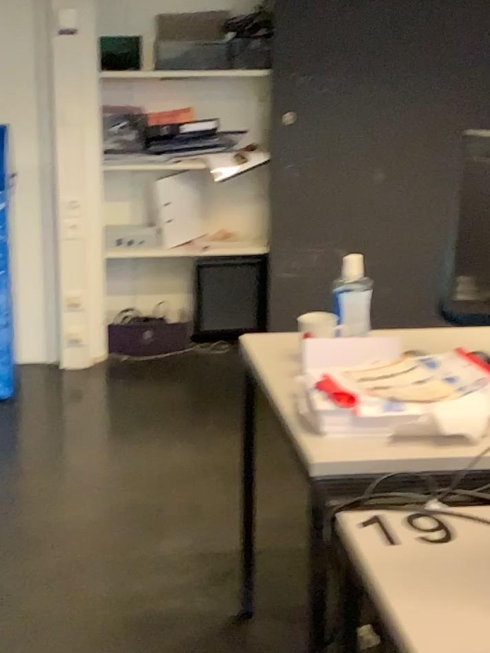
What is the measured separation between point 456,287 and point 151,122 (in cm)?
276

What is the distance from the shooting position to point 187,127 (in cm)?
478

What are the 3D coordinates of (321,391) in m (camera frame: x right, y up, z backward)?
(0.15, -0.12, -2.14)

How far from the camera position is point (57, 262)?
4.64 metres

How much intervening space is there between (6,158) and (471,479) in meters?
3.01

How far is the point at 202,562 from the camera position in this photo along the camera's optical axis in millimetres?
3109

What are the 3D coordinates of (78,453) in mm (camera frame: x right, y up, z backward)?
(-581, -444, -3859)

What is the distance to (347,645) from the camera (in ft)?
6.44

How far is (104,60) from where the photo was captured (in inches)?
188

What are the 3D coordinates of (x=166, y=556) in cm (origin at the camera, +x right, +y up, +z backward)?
(-22, -65, -314)

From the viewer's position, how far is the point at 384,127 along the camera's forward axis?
4.83 metres

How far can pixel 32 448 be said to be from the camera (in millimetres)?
3895

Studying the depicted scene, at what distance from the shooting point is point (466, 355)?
7.53 ft

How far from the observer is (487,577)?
1.54 meters
